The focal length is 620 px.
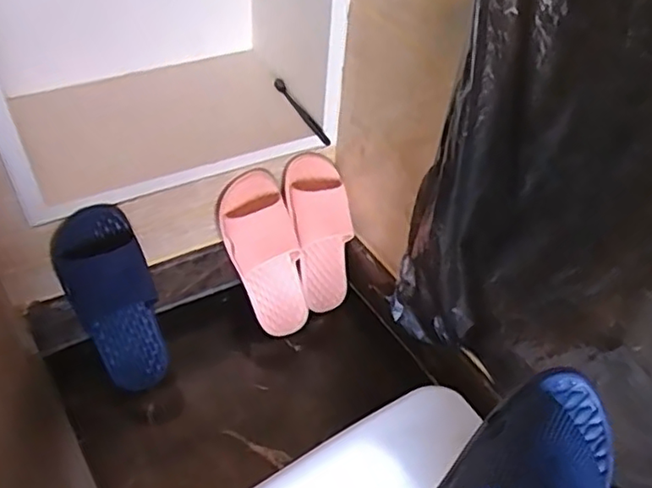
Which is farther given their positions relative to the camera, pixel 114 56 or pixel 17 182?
pixel 114 56

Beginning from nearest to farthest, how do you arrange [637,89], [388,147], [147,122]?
[637,89], [388,147], [147,122]

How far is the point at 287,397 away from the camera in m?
0.94

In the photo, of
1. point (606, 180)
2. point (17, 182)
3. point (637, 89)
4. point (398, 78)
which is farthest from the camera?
point (398, 78)

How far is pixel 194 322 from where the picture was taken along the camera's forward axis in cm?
103.8

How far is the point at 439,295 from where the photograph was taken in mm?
770

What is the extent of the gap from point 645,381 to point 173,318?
2.382 feet

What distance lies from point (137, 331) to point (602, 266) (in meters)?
0.63

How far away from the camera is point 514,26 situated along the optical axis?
534 millimetres

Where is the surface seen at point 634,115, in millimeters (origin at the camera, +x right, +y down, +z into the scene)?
(246, -103, 481)

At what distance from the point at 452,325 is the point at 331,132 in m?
0.34

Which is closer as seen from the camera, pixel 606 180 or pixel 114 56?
pixel 606 180

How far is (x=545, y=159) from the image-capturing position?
577mm

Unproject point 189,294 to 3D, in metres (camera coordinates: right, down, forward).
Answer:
(-0.222, 0.082, 1.018)

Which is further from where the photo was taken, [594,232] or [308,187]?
[308,187]

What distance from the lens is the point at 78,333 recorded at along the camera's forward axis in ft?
3.09

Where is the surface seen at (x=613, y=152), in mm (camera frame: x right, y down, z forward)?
(245, -78, 515)

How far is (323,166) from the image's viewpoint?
965mm

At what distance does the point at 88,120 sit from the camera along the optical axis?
3.253 feet

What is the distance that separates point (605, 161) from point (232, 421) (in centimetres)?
64.1

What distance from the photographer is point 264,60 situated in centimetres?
100.7

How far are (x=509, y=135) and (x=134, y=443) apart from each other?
656mm

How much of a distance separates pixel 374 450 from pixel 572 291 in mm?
345
